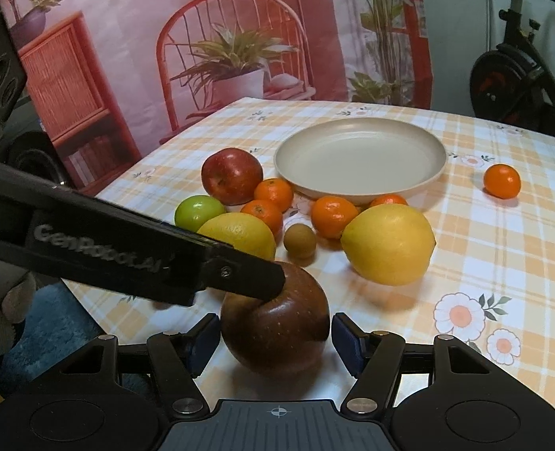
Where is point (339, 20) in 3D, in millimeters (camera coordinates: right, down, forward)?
(184, -615, 713)

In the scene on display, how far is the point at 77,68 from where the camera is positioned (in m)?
0.529

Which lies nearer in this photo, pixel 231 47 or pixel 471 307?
pixel 471 307

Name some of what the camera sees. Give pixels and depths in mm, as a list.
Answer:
- brown apple (275, 329): 117 mm

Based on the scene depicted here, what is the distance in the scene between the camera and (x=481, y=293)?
172 millimetres

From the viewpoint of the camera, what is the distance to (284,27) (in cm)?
68.1

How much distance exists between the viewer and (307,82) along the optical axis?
2.629 ft

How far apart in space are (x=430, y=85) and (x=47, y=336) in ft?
4.102

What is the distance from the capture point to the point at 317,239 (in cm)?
25.5

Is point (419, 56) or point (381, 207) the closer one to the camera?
point (381, 207)

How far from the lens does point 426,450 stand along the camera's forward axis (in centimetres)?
3.6

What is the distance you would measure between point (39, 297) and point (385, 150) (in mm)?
481

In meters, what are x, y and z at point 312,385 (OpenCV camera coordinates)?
(0.021, 0.094, 0.157)

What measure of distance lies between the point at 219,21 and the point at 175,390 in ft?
2.629

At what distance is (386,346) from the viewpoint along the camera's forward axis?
0.086 m

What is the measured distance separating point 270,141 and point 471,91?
1.346m

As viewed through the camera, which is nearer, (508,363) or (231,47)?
(508,363)

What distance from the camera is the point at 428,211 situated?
0.825ft
